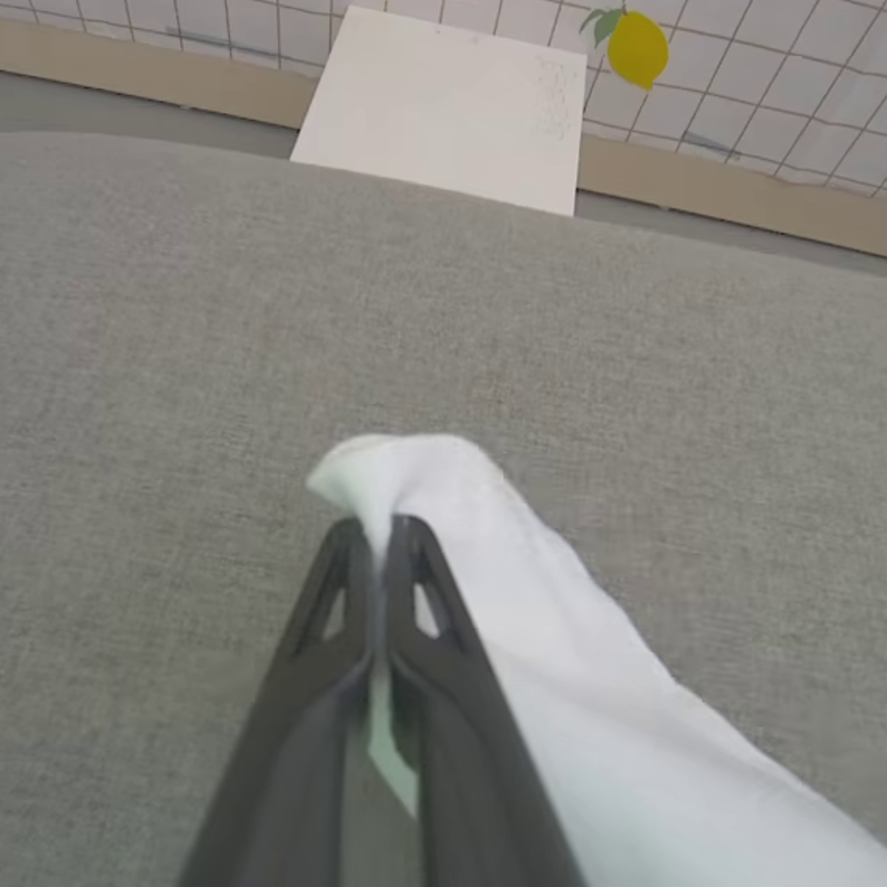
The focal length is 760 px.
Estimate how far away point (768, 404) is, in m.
0.216
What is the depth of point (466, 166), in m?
0.591
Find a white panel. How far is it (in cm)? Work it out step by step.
Pixel: (449, 103)
Edges: (318, 82), (582, 136)
Apparent span = sqrt((582 - 318)^2 + (136 - 82)^2) = 269 px
Physical span: about 22.3 cm
Distance = focal length * physical span / apparent span = 760 * 22.3 / 269 = 63.0 cm
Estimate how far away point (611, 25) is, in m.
0.639
